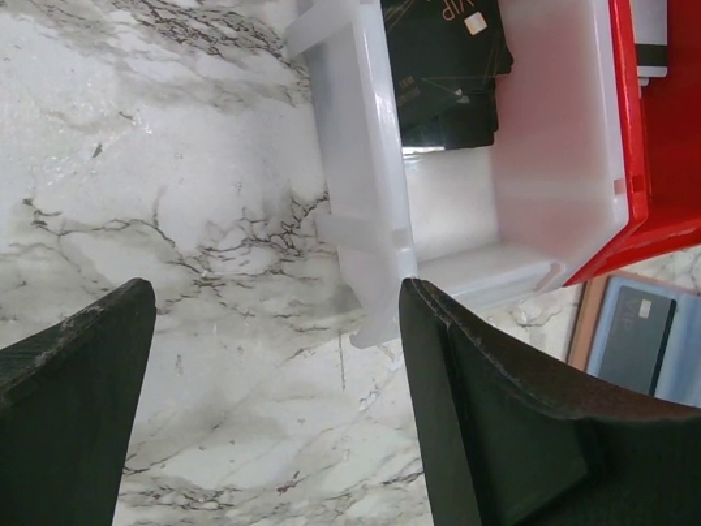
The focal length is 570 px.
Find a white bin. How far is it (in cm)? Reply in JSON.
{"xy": [486, 220], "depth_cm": 31.4}
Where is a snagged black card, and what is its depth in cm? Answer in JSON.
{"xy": [441, 8], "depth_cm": 26.9}
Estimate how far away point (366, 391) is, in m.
0.30
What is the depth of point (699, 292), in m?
0.38
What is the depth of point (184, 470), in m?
0.27
